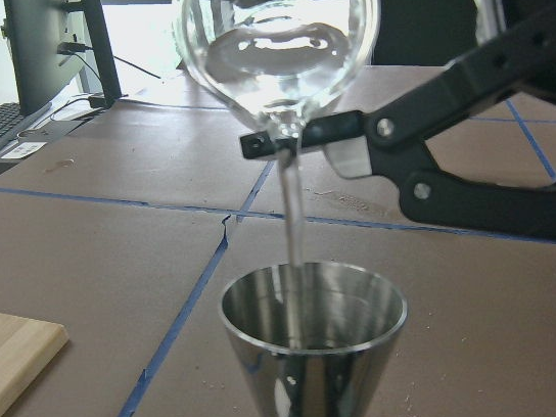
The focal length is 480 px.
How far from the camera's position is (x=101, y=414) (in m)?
0.348

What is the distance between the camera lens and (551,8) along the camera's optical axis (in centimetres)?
10.9

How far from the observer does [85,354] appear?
40.0 cm

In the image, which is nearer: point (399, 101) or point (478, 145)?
point (399, 101)

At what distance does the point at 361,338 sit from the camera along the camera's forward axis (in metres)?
0.189

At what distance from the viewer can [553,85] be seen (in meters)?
0.117

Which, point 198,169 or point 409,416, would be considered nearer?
point 409,416

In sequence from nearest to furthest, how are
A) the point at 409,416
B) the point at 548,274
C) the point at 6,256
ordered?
the point at 409,416, the point at 548,274, the point at 6,256

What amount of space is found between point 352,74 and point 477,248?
1.443 ft

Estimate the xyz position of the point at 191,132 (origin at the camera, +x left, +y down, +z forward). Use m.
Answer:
(0.157, -0.138, 0.863)

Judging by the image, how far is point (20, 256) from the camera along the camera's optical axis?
531 millimetres

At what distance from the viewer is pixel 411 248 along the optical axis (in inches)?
20.48

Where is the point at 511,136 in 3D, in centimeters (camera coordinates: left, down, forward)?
(-38.7, -12.0, 79.2)

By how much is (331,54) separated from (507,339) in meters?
0.356

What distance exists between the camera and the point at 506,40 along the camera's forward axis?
11.4cm

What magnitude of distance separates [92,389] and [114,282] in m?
0.135

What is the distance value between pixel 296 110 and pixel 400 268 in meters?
0.387

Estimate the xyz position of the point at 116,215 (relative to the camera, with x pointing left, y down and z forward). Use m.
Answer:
(0.207, 0.009, 0.606)

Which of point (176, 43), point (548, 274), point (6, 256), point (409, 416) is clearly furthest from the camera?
point (6, 256)

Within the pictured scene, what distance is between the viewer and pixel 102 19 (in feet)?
3.407

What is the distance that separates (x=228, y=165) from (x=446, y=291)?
0.392 m

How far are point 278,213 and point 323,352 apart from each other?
1.471 feet

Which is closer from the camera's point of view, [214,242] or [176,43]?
[176,43]
